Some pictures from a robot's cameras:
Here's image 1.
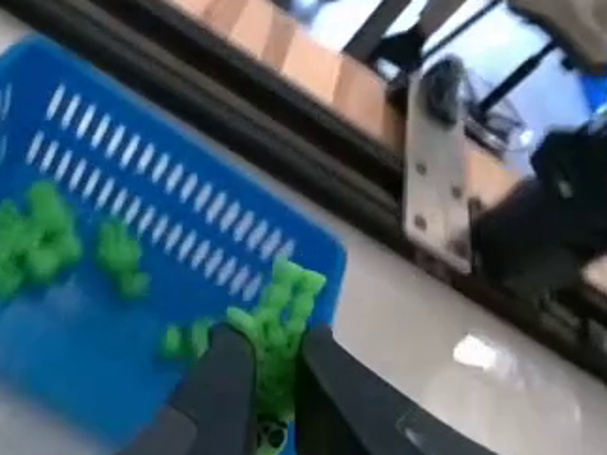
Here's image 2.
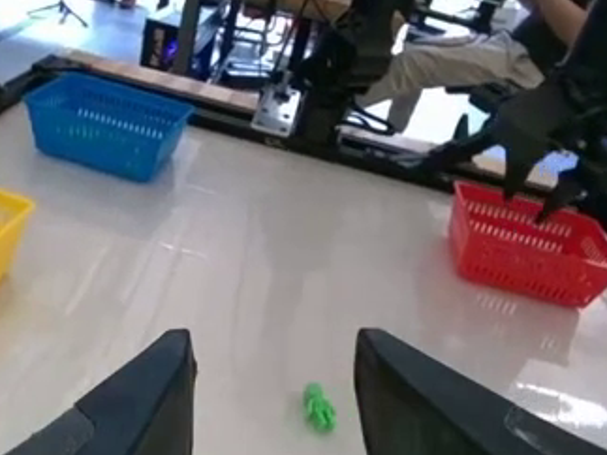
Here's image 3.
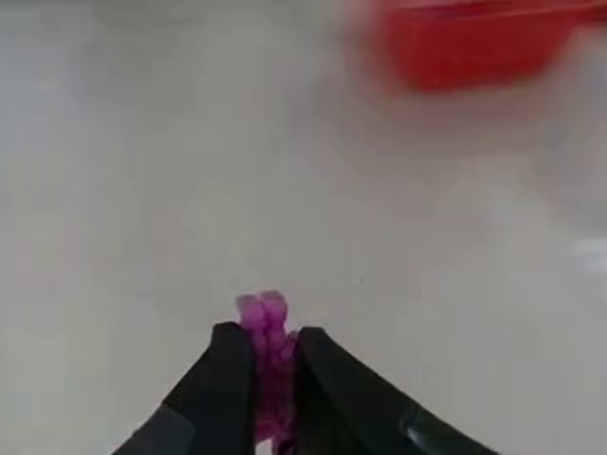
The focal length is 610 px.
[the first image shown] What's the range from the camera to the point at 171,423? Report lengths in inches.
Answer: About 2.7 inches
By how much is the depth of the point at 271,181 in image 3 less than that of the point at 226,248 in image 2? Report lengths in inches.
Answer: 8.3 inches
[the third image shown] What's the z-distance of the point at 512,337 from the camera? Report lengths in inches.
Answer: About 11.9 inches
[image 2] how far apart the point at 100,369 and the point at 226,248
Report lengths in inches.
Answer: About 7.9 inches
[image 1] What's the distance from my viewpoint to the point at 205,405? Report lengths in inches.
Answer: About 2.9 inches
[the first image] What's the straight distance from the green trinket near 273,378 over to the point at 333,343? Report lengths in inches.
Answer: About 0.5 inches
